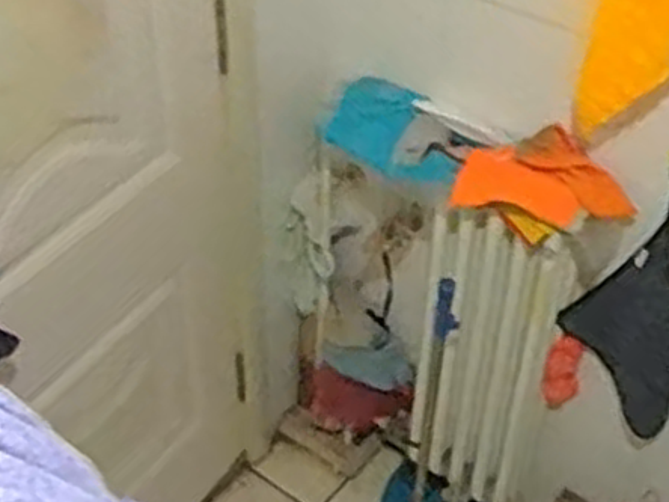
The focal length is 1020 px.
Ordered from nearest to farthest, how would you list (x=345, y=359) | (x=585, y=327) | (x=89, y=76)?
(x=89, y=76) → (x=585, y=327) → (x=345, y=359)

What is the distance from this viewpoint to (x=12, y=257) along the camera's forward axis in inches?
53.94

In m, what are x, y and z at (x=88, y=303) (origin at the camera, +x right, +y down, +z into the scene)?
(-0.377, 0.080, 1.573)

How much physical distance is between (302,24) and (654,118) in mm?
565

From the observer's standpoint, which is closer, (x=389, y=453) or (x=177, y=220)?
(x=177, y=220)

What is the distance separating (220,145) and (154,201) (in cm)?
14.7

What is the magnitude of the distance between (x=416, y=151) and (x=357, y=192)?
0.898ft

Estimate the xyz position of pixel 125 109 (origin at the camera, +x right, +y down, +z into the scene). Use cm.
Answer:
(-29.0, -19.7, 142.2)

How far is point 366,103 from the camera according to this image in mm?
1756

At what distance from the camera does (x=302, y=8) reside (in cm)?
160.6

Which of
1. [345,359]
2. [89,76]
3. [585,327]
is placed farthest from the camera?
[345,359]

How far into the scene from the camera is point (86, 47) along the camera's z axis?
128.2 centimetres

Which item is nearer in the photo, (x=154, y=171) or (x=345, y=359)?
(x=154, y=171)

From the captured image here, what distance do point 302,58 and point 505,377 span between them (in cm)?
66.8

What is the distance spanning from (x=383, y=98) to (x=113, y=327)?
23.28 inches

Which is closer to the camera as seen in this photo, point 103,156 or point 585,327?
point 103,156

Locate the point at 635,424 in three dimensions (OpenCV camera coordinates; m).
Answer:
(0.509, 0.293, 1.732)

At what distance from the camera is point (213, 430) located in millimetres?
2039

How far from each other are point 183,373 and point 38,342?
43.5cm

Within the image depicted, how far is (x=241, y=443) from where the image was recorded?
217.6 centimetres

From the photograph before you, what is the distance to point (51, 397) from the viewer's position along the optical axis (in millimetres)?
1546

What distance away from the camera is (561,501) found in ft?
6.32

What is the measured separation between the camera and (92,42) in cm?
128.1
